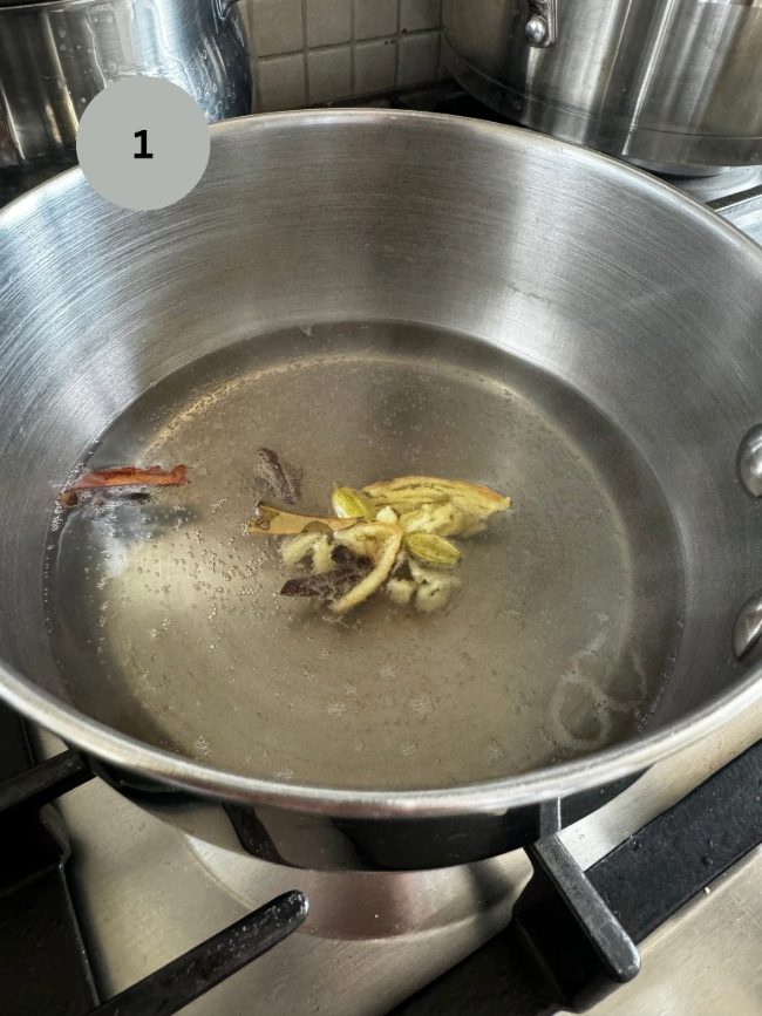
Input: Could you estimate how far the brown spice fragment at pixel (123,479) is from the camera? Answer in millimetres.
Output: 285 millimetres
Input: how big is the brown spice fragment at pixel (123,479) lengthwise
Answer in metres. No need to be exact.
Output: 0.03 metres
